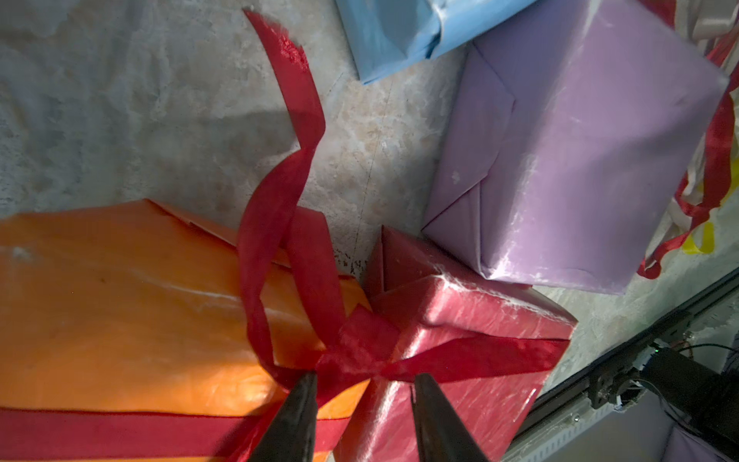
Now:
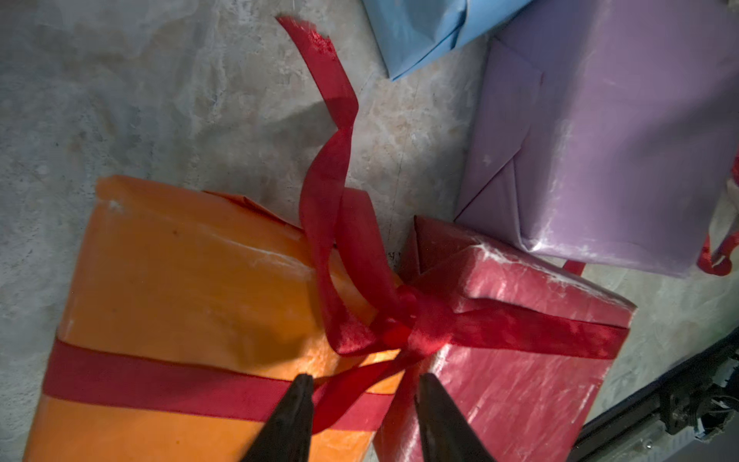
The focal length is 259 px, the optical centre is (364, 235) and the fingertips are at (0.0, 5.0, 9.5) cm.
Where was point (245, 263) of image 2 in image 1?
[189, 308]
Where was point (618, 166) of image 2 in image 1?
[575, 200]
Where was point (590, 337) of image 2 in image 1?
[535, 351]
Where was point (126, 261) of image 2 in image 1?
[41, 313]
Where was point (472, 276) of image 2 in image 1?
[431, 305]
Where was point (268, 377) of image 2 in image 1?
[219, 416]
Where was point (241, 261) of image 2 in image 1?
[184, 307]
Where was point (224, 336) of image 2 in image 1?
[169, 381]
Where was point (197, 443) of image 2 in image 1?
out of view
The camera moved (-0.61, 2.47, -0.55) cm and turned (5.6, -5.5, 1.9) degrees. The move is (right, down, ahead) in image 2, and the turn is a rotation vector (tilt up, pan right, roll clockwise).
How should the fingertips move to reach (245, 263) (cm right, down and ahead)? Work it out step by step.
Match in image 1: (189, 308)
Lens distortion: small
With the camera's turn undone = (189, 308) rotated by (-5.6, 5.5, -1.9) degrees = (221, 336)
Disparity in y = 336 - 263 = 73 px
Pixels from centre = 336 - 235 = 101 px
Depth = (focal length * move down - pixels from centre * move ahead) / disparity = (259 * 2.47 - 101 * (-0.55)) / 73 = (639.73 - (-55.55)) / 73 = 695.28 / 73 = 9.5 cm
Right of the camera = (x - centre x) * depth / focal length = (245 - 364) * 9.5 / 259 = -4.4 cm
Down from the camera = (y - centre y) * depth / focal length = (263 - 235) * 9.5 / 259 = 1.0 cm
Offset = (right, down, depth) - fingertips = (-4.4, 1.0, 9.5) - (0.0, 5.0, 9.5) = (-4.4, -4.0, 0.0) cm
Between the fingers? no
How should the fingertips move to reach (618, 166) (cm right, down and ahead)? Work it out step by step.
Match in image 1: (575, 200)
Lens distortion: small
With the camera's turn undone = (575, 200) rotated by (-5.6, 5.5, -1.9) degrees = (616, 216)
Disparity in y = 216 - 166 = 50 px
Pixels from centre = 216 - 235 = -19 px
Depth = (focal length * move down - pixels from centre * move ahead) / disparity = (259 * 2.47 - (-19) * (-0.55)) / 50 = (639.73 - 10.45) / 50 = 629.28 / 50 = 12.6 cm
Right of the camera: about 12.4 cm
Down from the camera: about -3.2 cm
Offset = (right, down, depth) - fingertips = (12.4, -3.2, 12.6) - (0.0, 5.0, 9.5) = (12.4, -8.2, 3.1) cm
Between the fingers? no
